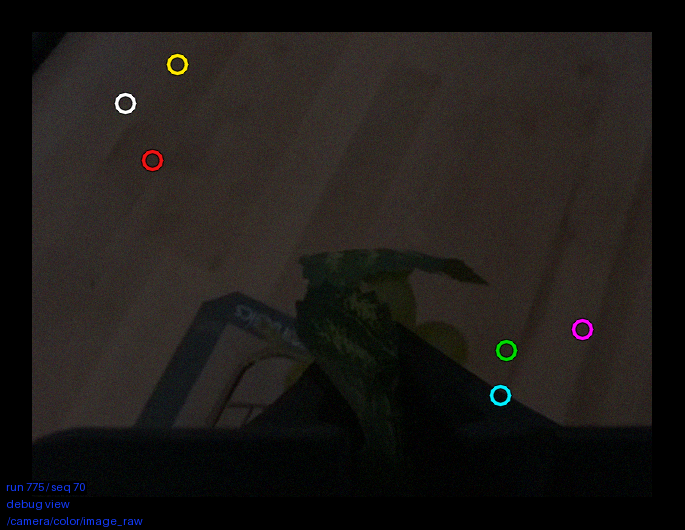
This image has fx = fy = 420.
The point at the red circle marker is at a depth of 36 cm.
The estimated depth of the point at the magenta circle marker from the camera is 32 cm.
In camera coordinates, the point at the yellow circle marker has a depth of 39 cm.
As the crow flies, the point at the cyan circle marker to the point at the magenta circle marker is 30 cm.
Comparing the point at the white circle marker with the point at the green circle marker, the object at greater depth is the point at the white circle marker.
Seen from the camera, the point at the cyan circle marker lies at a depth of 7 cm.
